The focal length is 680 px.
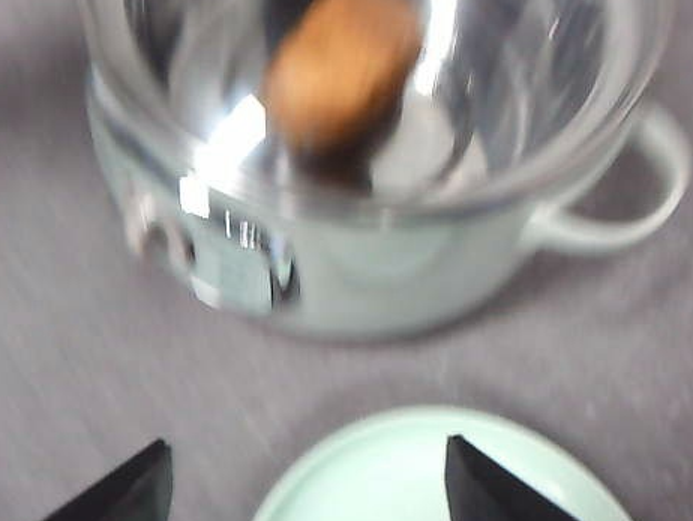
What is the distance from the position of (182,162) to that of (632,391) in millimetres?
267

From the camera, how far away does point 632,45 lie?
0.953 ft

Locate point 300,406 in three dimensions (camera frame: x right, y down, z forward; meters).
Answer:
(-0.024, 0.076, 0.348)

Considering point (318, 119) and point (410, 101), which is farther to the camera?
point (410, 101)

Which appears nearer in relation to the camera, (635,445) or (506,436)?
(506,436)

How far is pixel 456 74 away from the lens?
1.299ft

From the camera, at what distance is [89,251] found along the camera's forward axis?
372mm

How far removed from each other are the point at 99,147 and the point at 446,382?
20.8cm

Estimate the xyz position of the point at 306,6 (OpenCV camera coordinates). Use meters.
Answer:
(-0.023, -0.145, 0.400)

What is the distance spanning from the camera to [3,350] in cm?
34.4

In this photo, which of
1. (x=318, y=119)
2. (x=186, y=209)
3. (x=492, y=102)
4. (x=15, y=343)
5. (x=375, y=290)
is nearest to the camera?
(x=186, y=209)

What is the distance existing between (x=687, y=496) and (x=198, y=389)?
0.836 ft

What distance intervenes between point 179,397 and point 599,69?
247 millimetres

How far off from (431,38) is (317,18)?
10.2 centimetres

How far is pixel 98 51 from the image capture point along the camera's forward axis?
0.26 m

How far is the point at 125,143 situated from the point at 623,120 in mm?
197

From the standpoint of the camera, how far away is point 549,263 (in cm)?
39.8

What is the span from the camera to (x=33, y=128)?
1.313ft

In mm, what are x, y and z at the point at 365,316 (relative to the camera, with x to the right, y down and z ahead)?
(9, 26, 311)

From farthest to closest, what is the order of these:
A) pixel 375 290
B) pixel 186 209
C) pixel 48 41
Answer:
pixel 48 41 > pixel 375 290 > pixel 186 209

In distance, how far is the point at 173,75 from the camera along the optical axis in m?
0.36

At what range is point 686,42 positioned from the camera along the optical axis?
480 millimetres

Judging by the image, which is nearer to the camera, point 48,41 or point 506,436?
point 506,436
